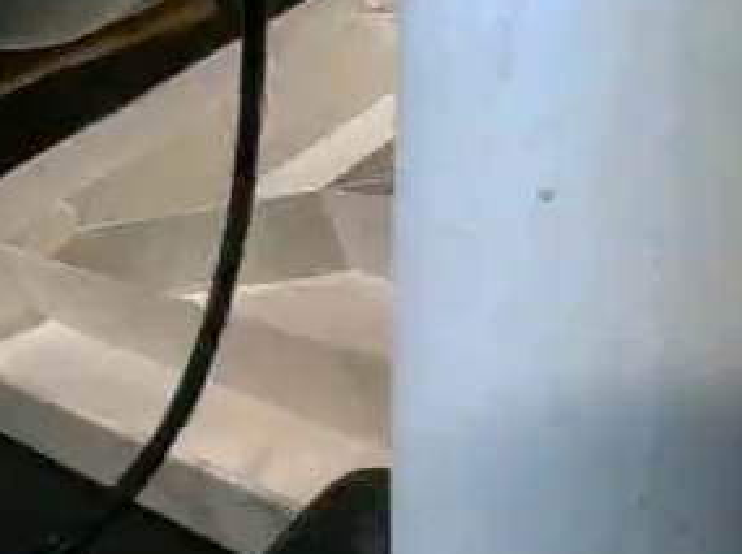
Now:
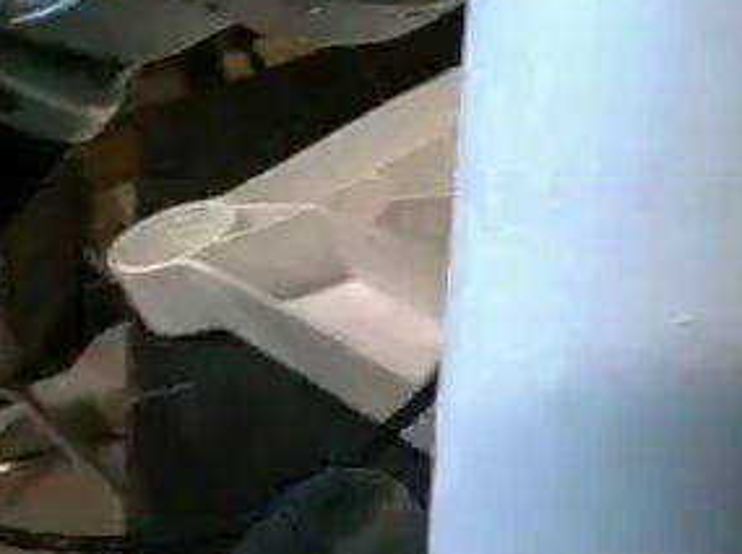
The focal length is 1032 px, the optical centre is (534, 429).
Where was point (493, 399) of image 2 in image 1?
moved
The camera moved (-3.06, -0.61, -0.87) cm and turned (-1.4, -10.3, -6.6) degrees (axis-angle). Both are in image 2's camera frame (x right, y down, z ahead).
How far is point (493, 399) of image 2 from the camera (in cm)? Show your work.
In image 1: it moved, so can't triangulate
Depth ~ 7.1 cm
